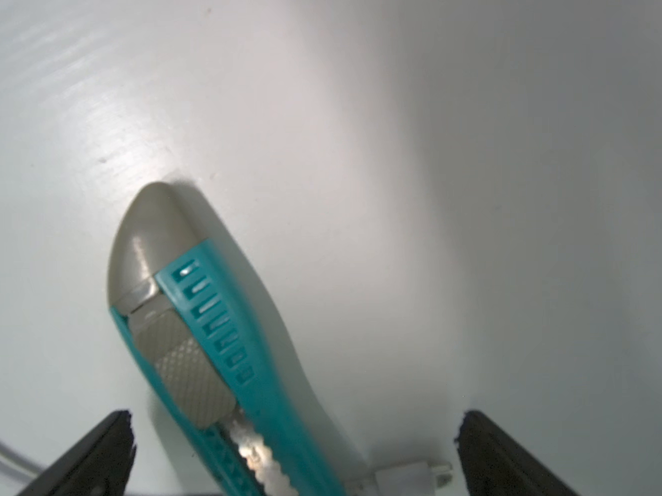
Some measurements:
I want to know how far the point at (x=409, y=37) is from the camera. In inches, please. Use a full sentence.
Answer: From the lens, the point at (x=409, y=37) is about 3.6 in away.
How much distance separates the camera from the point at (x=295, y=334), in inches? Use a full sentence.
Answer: The point at (x=295, y=334) appears at a camera distance of 4.1 in.
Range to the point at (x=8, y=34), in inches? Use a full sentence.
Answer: The depth of the point at (x=8, y=34) is 3.2 in.
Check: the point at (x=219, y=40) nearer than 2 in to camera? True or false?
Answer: false
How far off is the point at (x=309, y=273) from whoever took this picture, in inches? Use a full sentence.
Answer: The distance from the camera to the point at (x=309, y=273) is 3.9 in.
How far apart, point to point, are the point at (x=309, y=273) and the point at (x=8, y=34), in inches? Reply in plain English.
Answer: Straight-line distance, the point at (x=309, y=273) to the point at (x=8, y=34): 4.1 in.
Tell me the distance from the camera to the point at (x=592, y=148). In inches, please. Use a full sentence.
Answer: The camera sees the point at (x=592, y=148) at a depth of 3.9 in.
